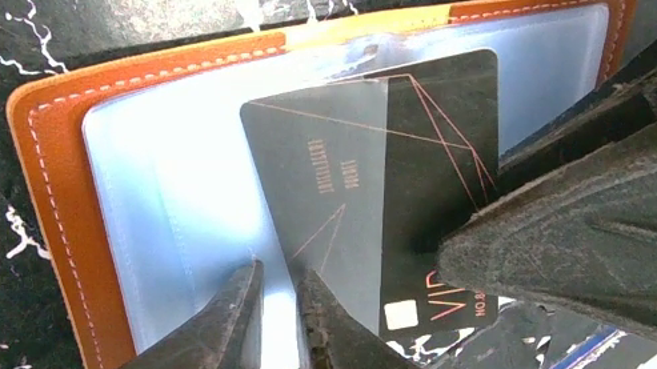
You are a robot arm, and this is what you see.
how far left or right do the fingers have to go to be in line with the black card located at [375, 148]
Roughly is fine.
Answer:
Right 23 millimetres
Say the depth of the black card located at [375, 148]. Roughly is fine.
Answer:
133 millimetres
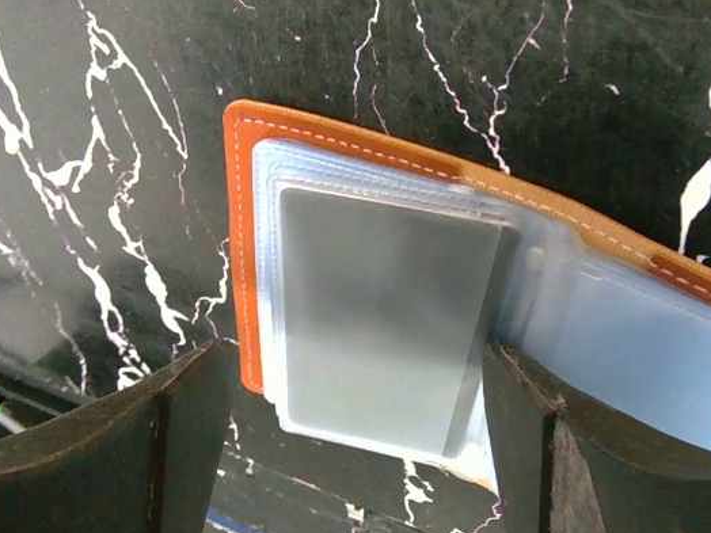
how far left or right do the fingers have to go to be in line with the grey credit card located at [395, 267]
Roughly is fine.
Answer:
Right 10 millimetres
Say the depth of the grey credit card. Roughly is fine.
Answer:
138 millimetres
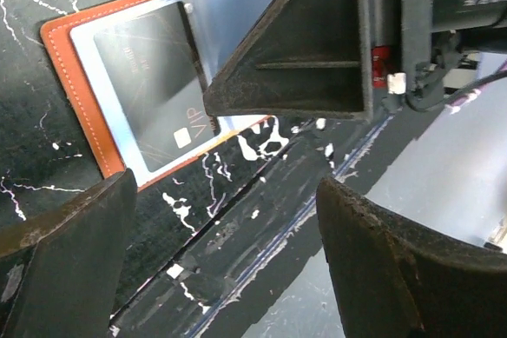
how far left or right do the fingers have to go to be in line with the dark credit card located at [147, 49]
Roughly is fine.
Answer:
Left 41 millimetres
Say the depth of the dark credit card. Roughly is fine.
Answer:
199 millimetres
